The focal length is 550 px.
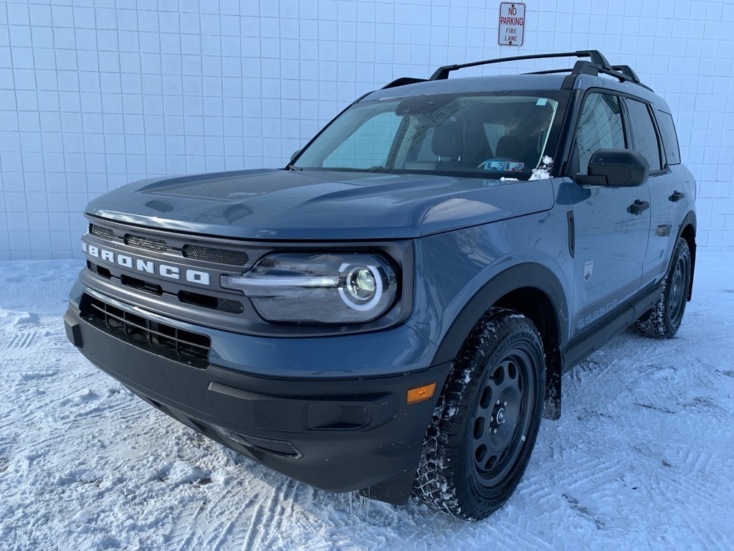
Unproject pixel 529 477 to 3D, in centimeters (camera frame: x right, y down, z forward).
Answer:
(73, 90, 247)

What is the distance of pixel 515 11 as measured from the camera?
7.19 m

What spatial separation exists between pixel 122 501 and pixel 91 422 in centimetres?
82

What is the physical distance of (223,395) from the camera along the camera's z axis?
167 cm

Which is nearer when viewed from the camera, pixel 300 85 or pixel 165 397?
pixel 165 397

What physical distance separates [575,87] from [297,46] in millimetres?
4897

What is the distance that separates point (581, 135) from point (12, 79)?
22.0 feet

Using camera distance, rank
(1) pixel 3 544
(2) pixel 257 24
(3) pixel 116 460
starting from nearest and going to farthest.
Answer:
1. (1) pixel 3 544
2. (3) pixel 116 460
3. (2) pixel 257 24

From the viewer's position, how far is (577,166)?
271 cm

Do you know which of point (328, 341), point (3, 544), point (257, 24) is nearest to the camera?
point (328, 341)

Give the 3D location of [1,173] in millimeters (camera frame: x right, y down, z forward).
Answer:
(-4477, -1241, 6742)

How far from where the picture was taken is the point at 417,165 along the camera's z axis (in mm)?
2854

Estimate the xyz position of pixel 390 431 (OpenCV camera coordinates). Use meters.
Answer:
(0.07, 0.48, 1.69)

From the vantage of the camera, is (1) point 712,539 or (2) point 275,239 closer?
(2) point 275,239

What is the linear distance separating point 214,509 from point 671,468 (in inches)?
81.2

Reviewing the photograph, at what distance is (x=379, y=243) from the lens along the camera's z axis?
1676mm

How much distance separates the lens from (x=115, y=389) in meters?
3.26

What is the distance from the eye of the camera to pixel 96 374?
136 inches

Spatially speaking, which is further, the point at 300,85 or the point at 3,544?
the point at 300,85

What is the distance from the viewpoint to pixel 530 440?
7.80ft

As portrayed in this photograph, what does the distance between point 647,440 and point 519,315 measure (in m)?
1.24

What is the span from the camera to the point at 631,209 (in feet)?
10.1

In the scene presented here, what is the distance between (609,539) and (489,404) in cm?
66
